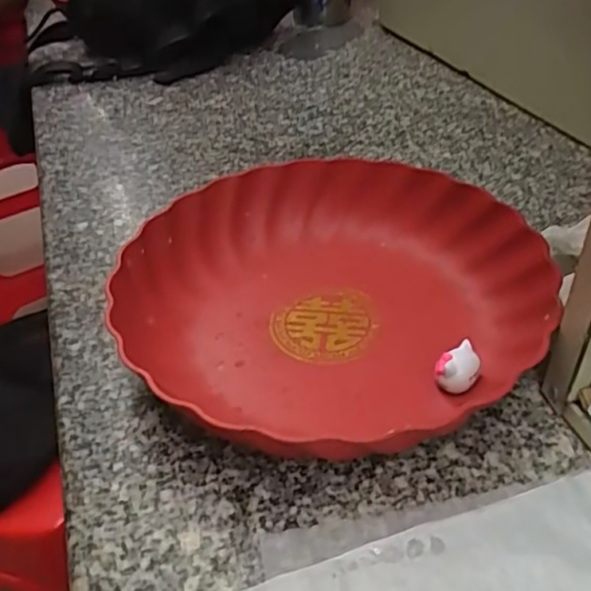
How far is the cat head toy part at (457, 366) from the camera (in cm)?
33.6
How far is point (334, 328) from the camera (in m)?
0.356
